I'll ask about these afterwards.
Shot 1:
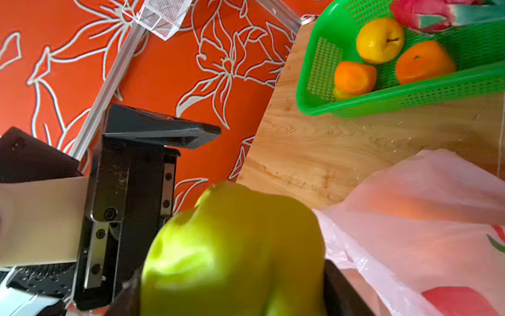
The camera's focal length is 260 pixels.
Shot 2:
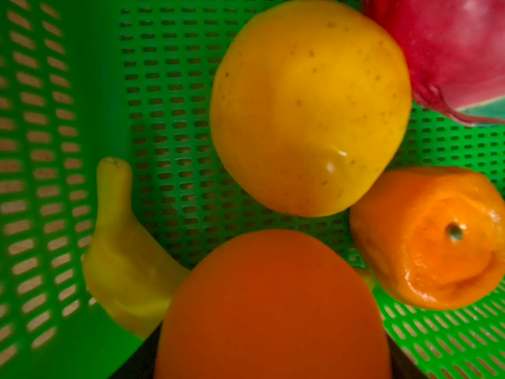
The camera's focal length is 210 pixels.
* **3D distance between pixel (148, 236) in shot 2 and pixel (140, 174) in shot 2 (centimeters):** 3.5
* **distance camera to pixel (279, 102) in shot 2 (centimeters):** 6.3
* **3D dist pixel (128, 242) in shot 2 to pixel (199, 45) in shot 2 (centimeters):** 10.4
